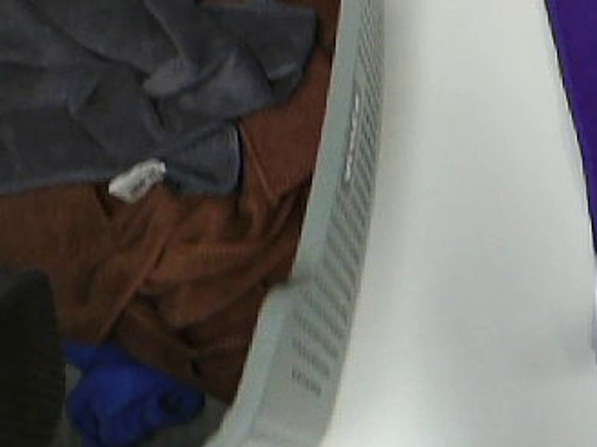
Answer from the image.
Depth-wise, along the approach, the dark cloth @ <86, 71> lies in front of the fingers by 38.4 centimeters.
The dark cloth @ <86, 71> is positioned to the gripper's left.
